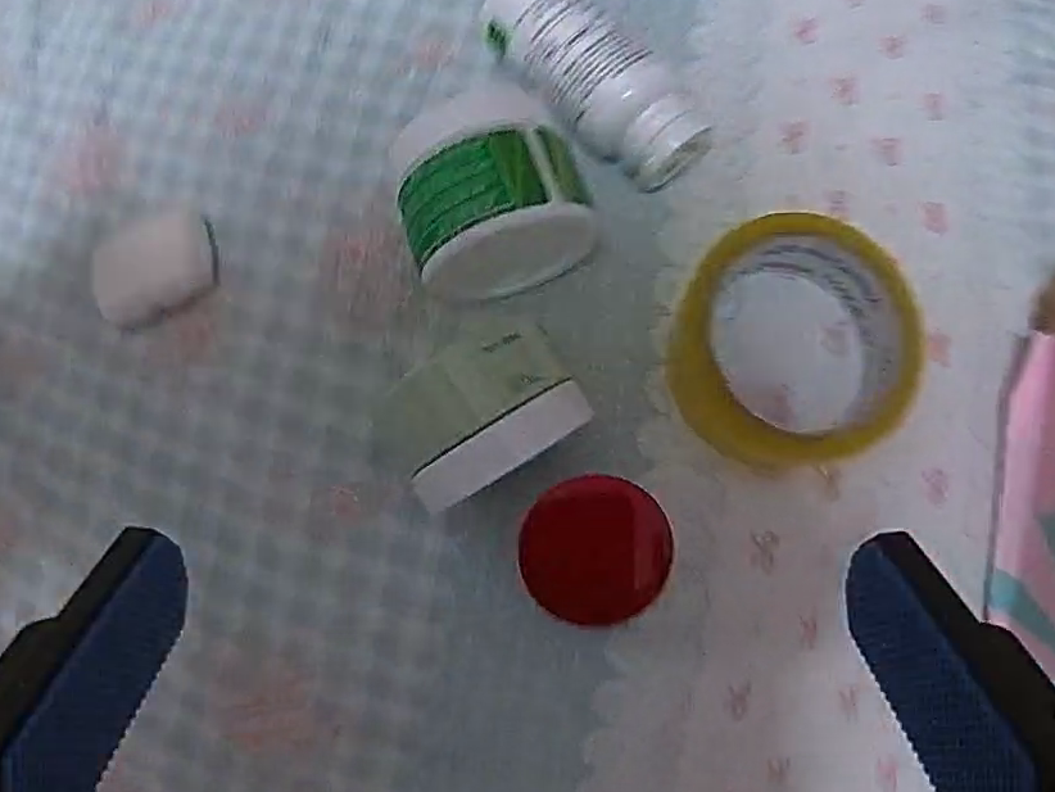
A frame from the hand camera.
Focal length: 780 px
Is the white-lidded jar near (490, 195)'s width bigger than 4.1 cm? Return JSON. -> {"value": true}
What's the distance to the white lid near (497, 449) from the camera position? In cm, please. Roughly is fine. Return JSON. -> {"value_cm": 24}
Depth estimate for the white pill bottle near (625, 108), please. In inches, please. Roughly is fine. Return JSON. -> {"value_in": 12}
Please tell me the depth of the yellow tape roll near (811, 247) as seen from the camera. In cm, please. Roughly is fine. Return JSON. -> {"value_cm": 29}
